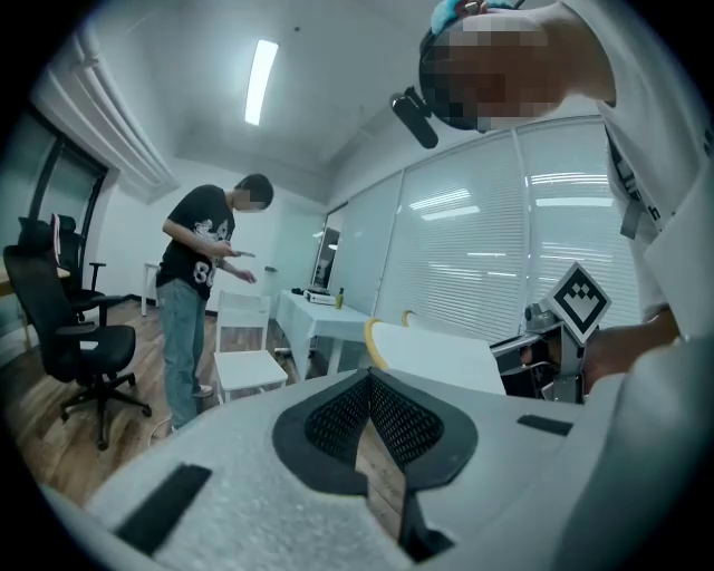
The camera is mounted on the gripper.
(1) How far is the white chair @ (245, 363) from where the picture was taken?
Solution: Around 88.2 cm
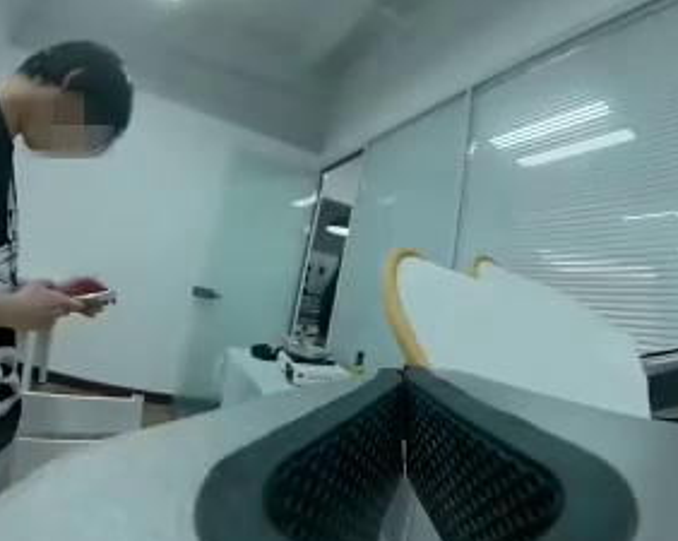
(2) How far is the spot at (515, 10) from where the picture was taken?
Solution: Around 130.5 cm
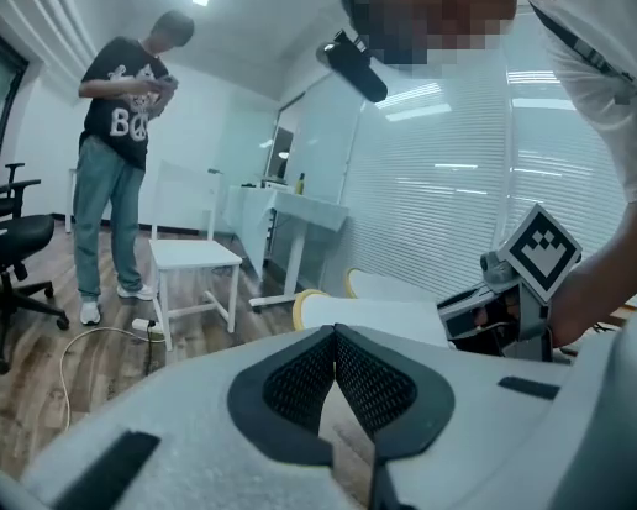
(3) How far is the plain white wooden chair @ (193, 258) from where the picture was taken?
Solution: Around 72.7 cm
